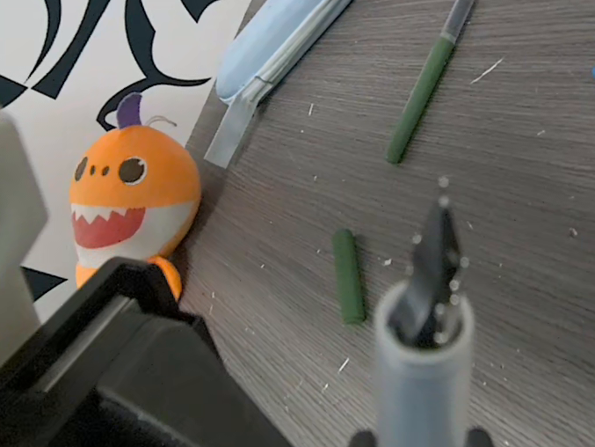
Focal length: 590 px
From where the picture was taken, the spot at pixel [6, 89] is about 678 millimeters away.
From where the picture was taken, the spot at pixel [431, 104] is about 354 millimeters away.
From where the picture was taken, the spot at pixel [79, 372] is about 151 millimeters away.
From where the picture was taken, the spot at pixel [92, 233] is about 559 millimeters away.
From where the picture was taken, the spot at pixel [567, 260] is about 241 millimeters away.
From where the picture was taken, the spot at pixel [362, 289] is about 355 millimeters away.
